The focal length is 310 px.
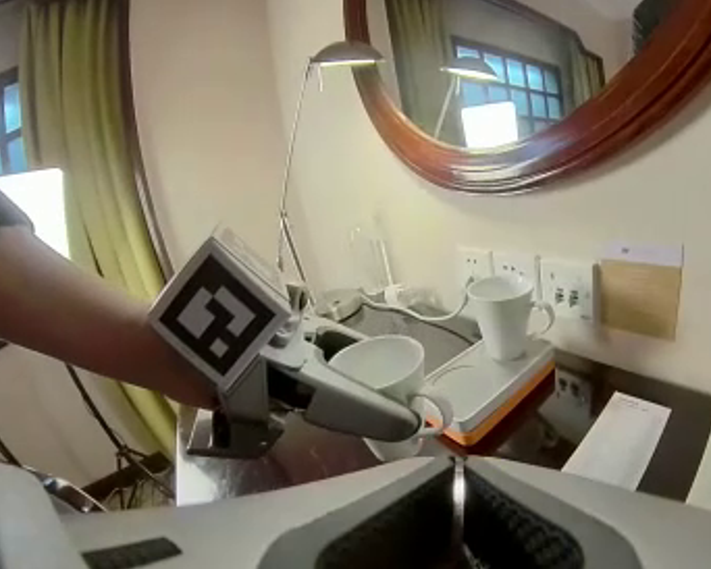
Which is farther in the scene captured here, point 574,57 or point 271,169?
point 271,169

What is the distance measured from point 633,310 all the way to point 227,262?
0.42 m

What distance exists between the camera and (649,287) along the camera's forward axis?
9.95 inches

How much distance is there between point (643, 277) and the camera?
25.8 centimetres

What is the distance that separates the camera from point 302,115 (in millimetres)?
1141

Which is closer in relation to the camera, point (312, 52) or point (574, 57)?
point (574, 57)

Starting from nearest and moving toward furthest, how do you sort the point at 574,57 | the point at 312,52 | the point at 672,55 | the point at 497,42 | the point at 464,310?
the point at 672,55, the point at 574,57, the point at 497,42, the point at 464,310, the point at 312,52

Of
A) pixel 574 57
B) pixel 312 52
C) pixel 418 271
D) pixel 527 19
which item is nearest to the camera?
pixel 574 57

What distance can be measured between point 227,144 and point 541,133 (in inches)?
50.91

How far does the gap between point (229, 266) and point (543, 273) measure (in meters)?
0.40

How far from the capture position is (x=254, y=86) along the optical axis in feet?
4.19

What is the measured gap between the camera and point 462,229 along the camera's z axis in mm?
539

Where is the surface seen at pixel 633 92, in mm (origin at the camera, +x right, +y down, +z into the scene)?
(251, -199, 197)

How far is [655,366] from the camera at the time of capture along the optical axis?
0.856 ft

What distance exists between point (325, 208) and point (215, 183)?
49.8 cm

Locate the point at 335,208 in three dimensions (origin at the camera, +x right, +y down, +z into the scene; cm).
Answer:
(-7.3, -25.7, 109.2)

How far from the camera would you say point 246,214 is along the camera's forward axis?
4.475ft

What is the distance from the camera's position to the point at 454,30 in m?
0.40

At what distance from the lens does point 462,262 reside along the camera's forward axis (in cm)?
55.9

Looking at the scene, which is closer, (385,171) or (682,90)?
(682,90)

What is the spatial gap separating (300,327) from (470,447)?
0.724ft

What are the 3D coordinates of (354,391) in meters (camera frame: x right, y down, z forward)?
(-0.003, 0.069, 0.202)

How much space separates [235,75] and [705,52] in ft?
5.04
